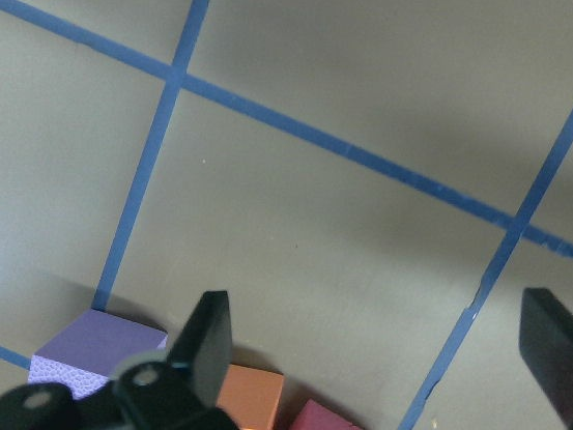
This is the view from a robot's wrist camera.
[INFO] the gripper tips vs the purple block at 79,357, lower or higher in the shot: higher
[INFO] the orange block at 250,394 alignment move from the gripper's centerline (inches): 3 to the left / 5 down
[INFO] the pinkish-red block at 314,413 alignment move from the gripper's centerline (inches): 1 to the left / 6 down
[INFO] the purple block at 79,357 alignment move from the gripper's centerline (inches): 7 to the left / 4 down
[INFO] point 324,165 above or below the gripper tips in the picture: above
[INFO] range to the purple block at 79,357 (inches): 11
